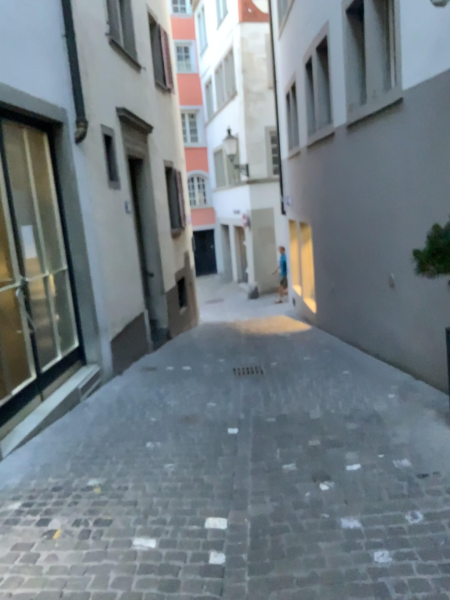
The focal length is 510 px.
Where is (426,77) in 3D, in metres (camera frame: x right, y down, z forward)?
(1.73, -1.84, 4.32)

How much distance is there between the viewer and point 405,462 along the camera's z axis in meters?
3.09

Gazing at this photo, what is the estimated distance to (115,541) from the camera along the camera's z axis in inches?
96.3

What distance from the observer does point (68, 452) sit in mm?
3662

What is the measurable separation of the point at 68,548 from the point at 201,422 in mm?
1918

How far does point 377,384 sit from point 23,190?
3755mm

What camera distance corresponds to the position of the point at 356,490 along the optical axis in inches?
110

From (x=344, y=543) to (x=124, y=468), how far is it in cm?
158

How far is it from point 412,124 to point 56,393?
13.6 feet

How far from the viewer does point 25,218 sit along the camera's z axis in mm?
4555

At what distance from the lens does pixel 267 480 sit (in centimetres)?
304

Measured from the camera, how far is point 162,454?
3533mm

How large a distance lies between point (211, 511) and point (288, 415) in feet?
5.62

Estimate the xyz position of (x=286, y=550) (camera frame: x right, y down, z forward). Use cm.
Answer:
(28, 117, 229)

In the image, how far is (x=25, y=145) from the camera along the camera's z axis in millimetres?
4613

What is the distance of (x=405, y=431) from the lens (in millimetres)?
3615

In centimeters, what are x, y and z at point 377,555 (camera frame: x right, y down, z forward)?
(66, 113, 217)

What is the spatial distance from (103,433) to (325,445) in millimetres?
1744
